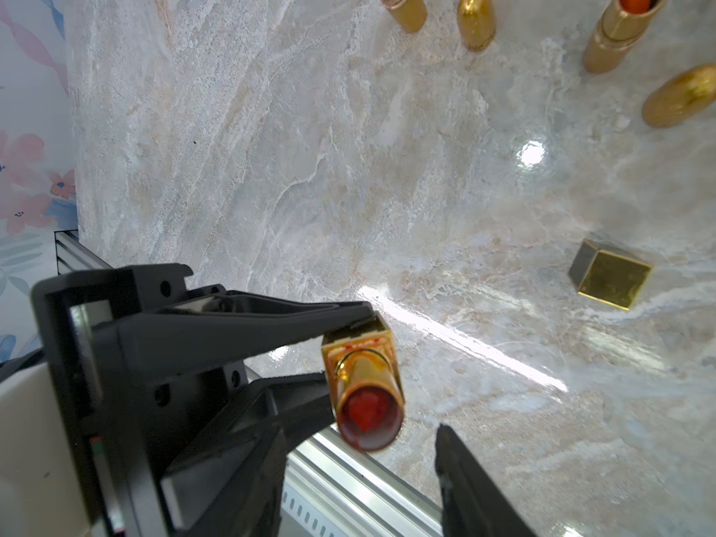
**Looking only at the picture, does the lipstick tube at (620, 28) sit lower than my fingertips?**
no

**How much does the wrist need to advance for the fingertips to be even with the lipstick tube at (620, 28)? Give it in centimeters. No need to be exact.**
9 cm

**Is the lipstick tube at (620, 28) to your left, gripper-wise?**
no

